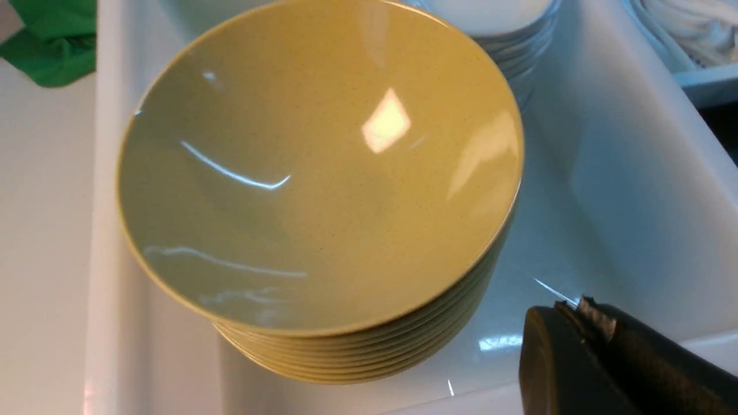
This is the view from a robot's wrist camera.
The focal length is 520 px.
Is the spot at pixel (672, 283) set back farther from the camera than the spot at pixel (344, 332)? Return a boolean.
true
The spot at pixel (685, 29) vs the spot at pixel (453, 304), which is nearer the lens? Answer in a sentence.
The spot at pixel (685, 29) and the spot at pixel (453, 304) differ in depth, and the closer of them is the spot at pixel (453, 304).
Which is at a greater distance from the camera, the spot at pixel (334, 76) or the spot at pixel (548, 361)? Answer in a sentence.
Depth comparison of the spot at pixel (334, 76) and the spot at pixel (548, 361): the farther is the spot at pixel (334, 76).
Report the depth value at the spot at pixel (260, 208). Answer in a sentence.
From the viewpoint of this photo, the spot at pixel (260, 208) is 33.9 centimeters away.
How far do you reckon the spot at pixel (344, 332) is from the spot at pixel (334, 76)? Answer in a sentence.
The real-world distance between the spot at pixel (344, 332) and the spot at pixel (334, 76) is approximately 19.1 centimeters.
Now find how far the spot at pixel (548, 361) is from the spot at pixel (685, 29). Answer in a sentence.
The segment joining the spot at pixel (685, 29) and the spot at pixel (548, 361) has a length of 50.5 centimeters.
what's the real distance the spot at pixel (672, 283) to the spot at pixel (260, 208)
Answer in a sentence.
From the spot at pixel (672, 283) to the spot at pixel (260, 208) it is 28.8 centimeters.
